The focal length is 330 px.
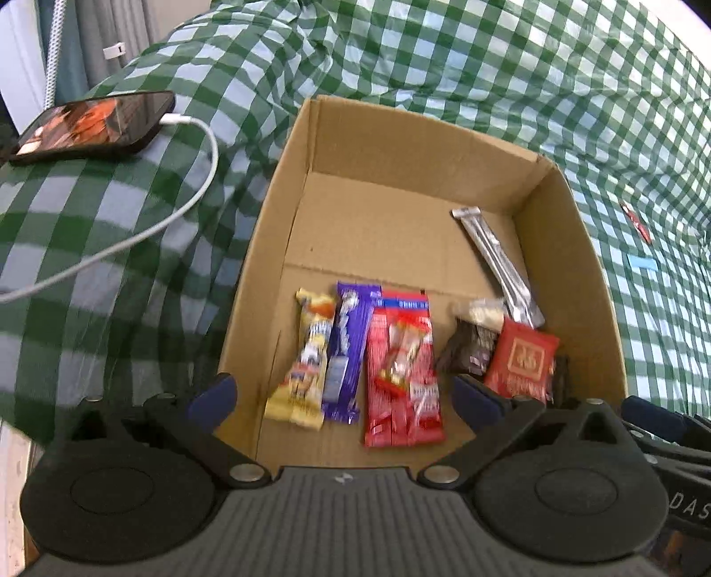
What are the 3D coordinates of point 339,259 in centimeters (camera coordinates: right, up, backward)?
(-0.6, 3.5, -31.4)

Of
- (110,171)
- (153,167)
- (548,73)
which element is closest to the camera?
(110,171)

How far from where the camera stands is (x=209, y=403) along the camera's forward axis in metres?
0.103

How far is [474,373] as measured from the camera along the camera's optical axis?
23.5 centimetres

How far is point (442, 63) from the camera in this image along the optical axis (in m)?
0.461

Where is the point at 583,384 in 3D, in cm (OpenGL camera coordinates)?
(20.8, -7.7, -22.7)

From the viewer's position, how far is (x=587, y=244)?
24.9 cm

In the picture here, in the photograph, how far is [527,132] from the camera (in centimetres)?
50.0

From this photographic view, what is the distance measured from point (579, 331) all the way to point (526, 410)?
230 millimetres

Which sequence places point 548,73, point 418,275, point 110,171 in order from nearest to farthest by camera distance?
point 110,171 → point 418,275 → point 548,73

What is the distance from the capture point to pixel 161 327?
0.739 ft

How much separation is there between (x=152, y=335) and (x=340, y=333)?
5.73 inches

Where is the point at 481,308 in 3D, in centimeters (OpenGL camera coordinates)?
(12.6, -1.1, -28.8)

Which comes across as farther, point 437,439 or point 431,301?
point 431,301

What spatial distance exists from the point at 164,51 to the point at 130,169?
209 mm

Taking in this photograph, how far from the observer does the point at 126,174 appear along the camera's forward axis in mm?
184

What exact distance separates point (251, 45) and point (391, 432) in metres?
0.453

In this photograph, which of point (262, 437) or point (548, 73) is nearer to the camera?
point (262, 437)

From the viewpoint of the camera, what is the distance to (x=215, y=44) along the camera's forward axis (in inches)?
10.97

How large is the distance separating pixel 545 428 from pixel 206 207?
28.3cm

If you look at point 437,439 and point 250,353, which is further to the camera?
point 437,439

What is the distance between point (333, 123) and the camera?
0.994ft

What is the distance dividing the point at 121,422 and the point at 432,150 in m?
0.349
